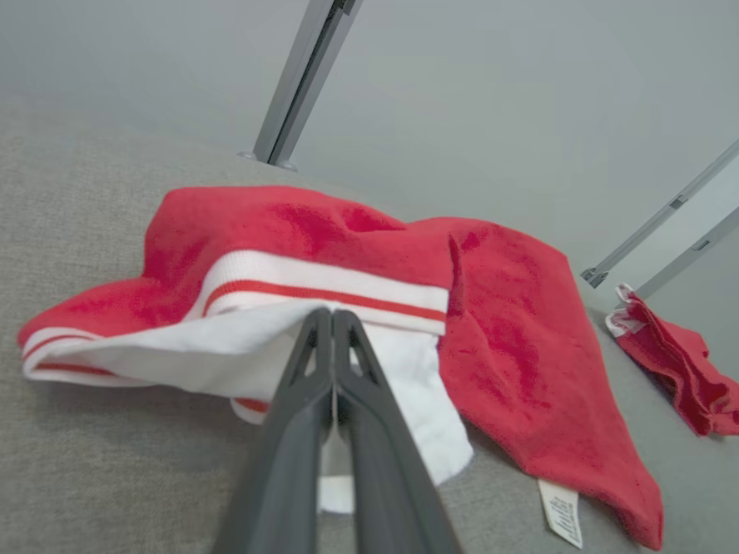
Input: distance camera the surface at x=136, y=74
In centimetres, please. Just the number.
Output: 47.9
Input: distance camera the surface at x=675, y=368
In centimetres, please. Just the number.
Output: 41.2
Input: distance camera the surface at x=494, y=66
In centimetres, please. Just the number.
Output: 66.5
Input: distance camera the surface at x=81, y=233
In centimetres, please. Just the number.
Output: 19.6
